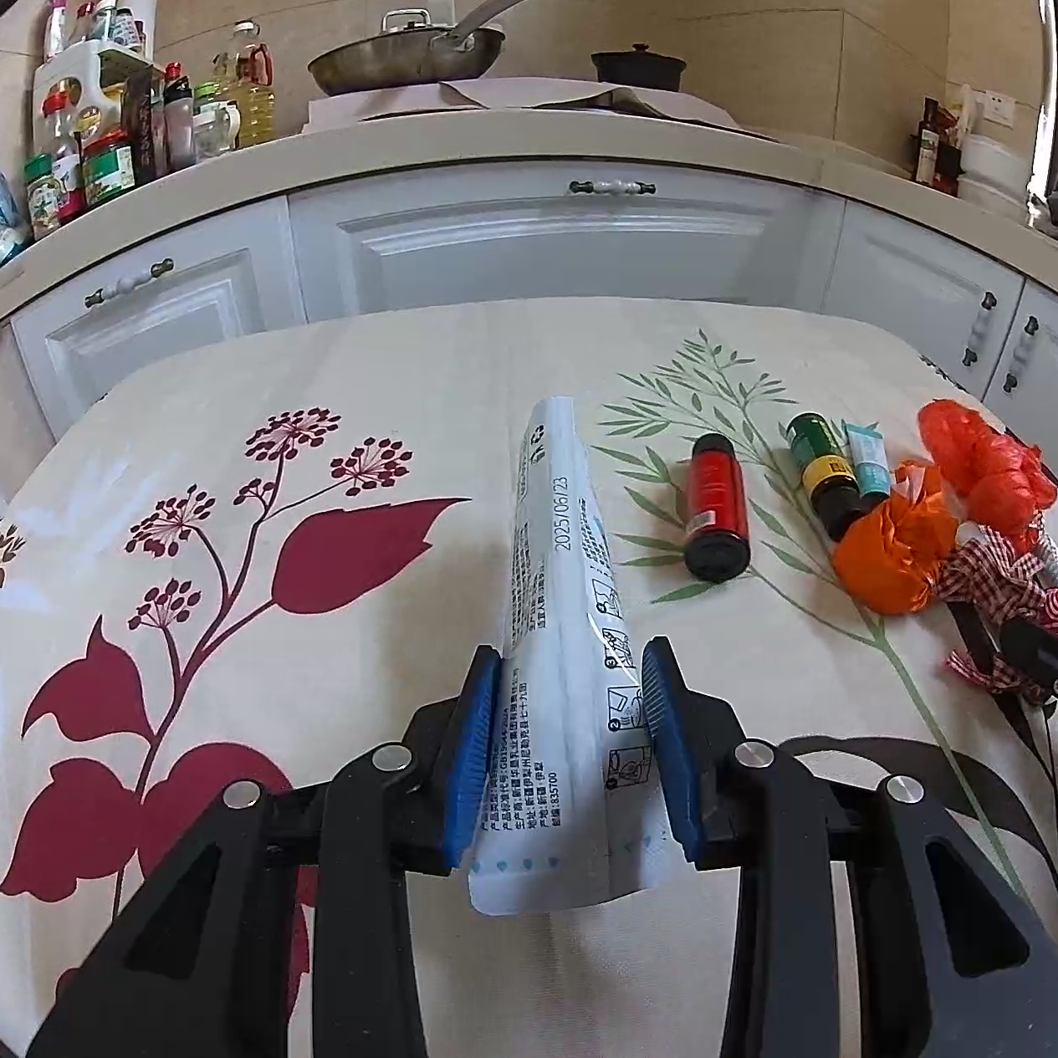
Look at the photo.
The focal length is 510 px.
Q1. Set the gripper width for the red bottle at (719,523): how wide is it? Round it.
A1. About 0.02 meters across.

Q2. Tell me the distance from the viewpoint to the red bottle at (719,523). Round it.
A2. The red bottle at (719,523) sits about 0.17 meters away.

